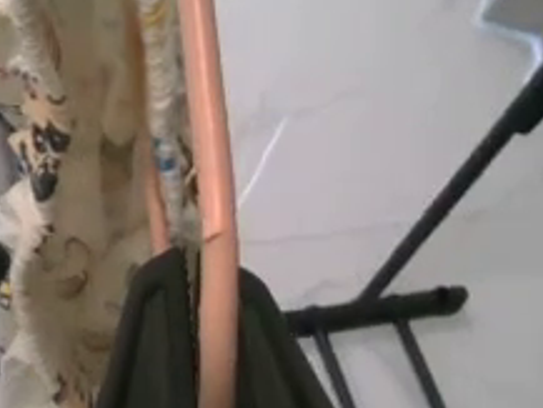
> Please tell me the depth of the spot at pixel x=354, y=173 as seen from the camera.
approx. 1.50 m
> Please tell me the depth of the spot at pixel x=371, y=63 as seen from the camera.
approx. 1.68 m
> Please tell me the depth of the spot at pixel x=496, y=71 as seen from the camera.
approx. 1.78 m
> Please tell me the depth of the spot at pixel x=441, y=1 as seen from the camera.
approx. 1.86 m
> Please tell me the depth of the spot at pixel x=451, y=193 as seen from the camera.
approx. 1.07 m
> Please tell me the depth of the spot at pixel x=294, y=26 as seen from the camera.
approx. 1.68 m
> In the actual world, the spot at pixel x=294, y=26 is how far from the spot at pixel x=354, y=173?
approx. 0.36 m
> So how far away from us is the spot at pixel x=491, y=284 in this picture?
approx. 1.46 m
